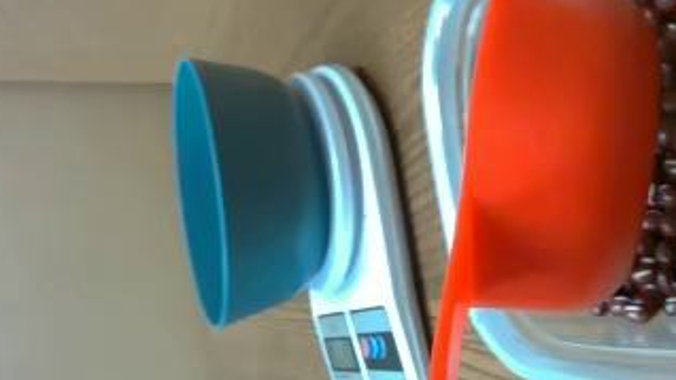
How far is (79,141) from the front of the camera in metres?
1.18

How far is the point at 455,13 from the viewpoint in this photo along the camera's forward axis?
0.19m

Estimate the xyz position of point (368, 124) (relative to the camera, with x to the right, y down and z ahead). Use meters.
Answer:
(0.019, -0.038, 0.401)

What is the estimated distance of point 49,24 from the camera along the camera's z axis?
920 mm

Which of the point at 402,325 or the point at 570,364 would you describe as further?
the point at 402,325

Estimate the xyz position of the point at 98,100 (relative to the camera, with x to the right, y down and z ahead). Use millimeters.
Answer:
(-378, -144, 1199)

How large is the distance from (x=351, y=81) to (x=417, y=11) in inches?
2.79

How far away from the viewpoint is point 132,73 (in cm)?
113.0

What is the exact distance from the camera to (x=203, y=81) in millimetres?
388

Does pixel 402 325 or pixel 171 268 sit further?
pixel 171 268

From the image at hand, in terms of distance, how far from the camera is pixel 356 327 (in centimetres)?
44.1

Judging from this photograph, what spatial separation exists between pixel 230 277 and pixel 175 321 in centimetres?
87.1

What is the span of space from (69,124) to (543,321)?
111.5cm

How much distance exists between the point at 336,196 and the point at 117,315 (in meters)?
0.87

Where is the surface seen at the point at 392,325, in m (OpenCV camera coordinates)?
(0.031, 0.076, 0.384)

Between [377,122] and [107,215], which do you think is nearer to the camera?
[377,122]

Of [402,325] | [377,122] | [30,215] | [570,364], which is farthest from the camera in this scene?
[30,215]

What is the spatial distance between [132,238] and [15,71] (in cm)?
30.4

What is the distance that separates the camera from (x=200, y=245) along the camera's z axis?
509 millimetres

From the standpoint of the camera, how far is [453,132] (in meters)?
0.20

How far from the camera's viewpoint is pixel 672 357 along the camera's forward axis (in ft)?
0.42

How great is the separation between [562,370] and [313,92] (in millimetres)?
292

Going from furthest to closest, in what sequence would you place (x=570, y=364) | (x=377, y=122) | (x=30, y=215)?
(x=30, y=215) → (x=377, y=122) → (x=570, y=364)
